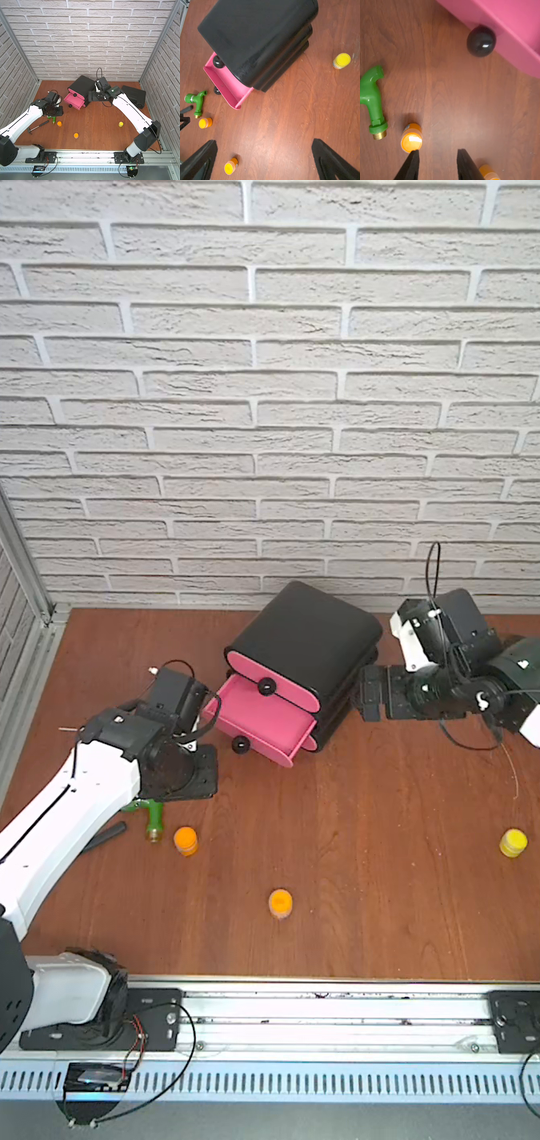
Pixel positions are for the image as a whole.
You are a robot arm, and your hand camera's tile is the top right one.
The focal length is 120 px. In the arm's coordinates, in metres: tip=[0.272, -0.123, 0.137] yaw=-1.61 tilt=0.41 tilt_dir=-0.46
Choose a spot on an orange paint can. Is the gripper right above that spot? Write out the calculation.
Orange paint can: at (412, 140)
Spot straight below the gripper: (427, 107)
Offset right in the picture ≈ -0.027 m
Offset up in the picture ≈ -0.039 m
Picture right, in the arm's axes = (cos(yaw), sin(yaw)) = (cos(-1.61), sin(-1.61)) = (-0.039, -0.999)
Picture up, in the arm's axes = (-sin(yaw), cos(yaw)) = (0.999, -0.039)
Move = offset right × picture right + offset up × picture up = -0.027 × (-0.039, -0.999) + (-0.039) × (0.999, -0.039) = (-0.038, 0.028) m
New position = tip + move = (0.272, -0.123) + (-0.038, 0.028) = (0.234, -0.095) m
Distance to move = √((-0.038)² + 0.028²) = 0.047 m
Lined up (within 0.02 m)? 0.047 ≥ 0.02, so no
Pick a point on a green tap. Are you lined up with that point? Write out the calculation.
Green tap: at (360, 96)
Spot straight below the gripper: (427, 107)
Offset right in the picture ≈ -0.098 m
Offset up in the picture ≈ 0.028 m
Picture right, in the arm's axes = (cos(yaw), sin(yaw)) = (cos(-1.61), sin(-1.61)) = (-0.039, -0.999)
Picture up, in the arm's axes = (-sin(yaw), cos(yaw)) = (0.999, -0.039)
Move = offset right × picture right + offset up × picture up = -0.098 × (-0.039, -0.999) + 0.028 × (0.999, -0.039) = (0.032, 0.097) m
New position = tip + move = (0.272, -0.123) + (0.032, 0.097) = (0.304, -0.026) m
Distance to move = √(0.032² + 0.097²) = 0.102 m
Lined up (within 0.02 m)? 0.102 ≥ 0.02, so no
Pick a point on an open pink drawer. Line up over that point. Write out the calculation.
Open pink drawer: at (529, 23)
Spot straight below the gripper: (427, 107)
Offset right in the picture ≈ 0.114 m
Offset up in the picture ≈ 0.114 m
Picture right, in the arm's axes = (cos(yaw), sin(yaw)) = (cos(-1.61), sin(-1.61)) = (-0.039, -0.999)
Picture up, in the arm's axes = (-sin(yaw), cos(yaw)) = (0.999, -0.039)
Move = offset right × picture right + offset up × picture up = 0.114 × (-0.039, -0.999) + 0.114 × (0.999, -0.039) = (0.109, -0.118) m
New position = tip + move = (0.272, -0.123) + (0.109, -0.118) = (0.381, -0.241) m
Distance to move = √(0.109² + (-0.118)²) = 0.161 m
Lined up before moving (within 0.02 m)? 0.161 ≥ 0.02, so no
